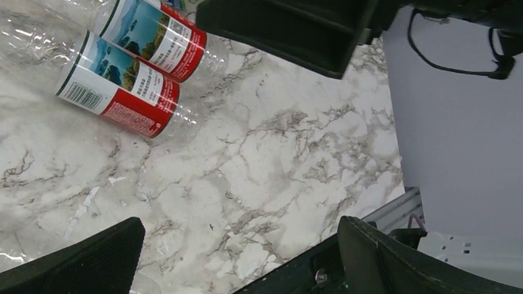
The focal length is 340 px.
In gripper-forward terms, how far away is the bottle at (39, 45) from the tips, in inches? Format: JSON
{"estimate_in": 8}
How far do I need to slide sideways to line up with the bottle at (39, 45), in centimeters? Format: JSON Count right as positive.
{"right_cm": -19}
